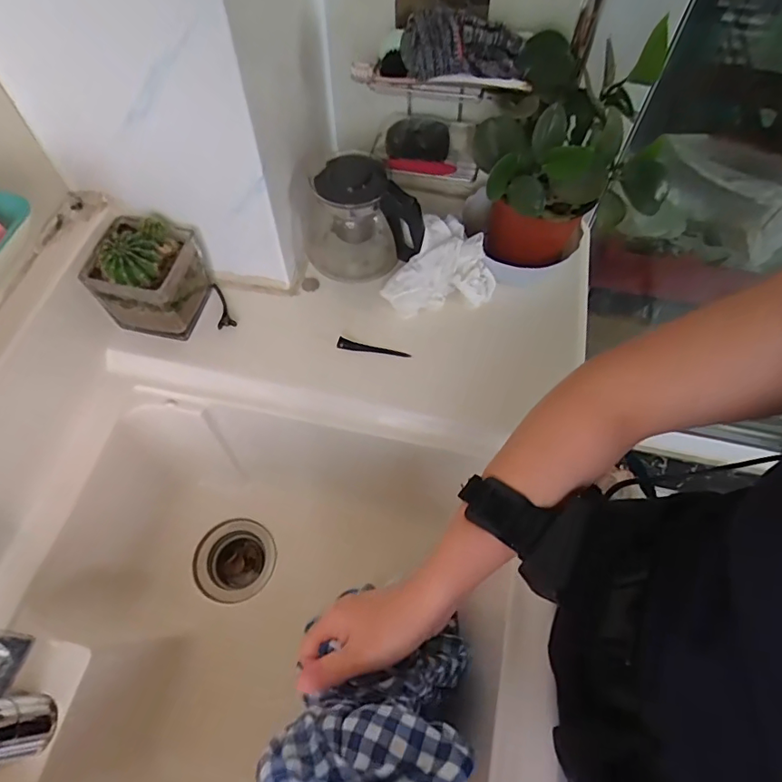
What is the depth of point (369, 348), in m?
0.600
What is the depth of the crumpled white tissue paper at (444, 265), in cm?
62.0
